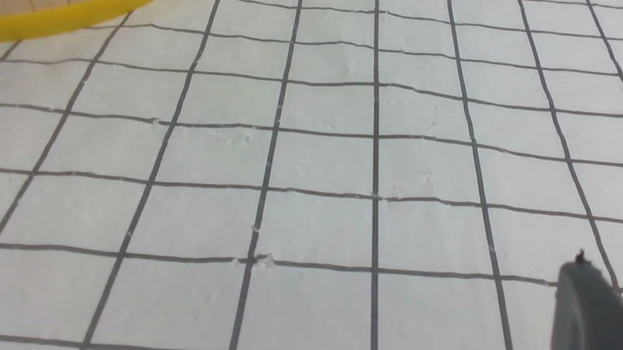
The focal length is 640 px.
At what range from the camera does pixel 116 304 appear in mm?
239

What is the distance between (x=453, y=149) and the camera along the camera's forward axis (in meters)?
0.30

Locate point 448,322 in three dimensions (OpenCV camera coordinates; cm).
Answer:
(5.1, 5.5, 23.6)

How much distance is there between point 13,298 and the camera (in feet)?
0.79

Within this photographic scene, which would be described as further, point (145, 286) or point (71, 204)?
point (71, 204)

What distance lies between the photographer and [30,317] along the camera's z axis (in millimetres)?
235

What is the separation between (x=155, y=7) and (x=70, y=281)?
199 mm

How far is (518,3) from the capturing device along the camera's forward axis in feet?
1.36

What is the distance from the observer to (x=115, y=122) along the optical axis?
311mm

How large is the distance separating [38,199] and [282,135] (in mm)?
107

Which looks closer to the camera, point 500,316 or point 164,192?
point 500,316

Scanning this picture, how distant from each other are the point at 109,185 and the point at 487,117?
18.4 centimetres

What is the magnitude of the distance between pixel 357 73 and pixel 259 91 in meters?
0.06

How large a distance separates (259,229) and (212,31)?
154mm

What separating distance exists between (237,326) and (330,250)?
4.8 centimetres

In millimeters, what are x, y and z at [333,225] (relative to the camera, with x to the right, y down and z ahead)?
(9, 21, 269)

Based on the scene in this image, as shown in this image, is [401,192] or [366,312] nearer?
[366,312]

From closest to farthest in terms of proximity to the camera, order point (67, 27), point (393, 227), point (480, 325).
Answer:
point (480, 325) < point (393, 227) < point (67, 27)

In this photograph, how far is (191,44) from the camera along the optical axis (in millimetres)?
362

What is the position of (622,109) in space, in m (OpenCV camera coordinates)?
(0.168, -0.036, 0.333)

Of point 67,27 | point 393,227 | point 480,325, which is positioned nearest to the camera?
point 480,325

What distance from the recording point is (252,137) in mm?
307

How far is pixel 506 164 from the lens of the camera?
0.30 m
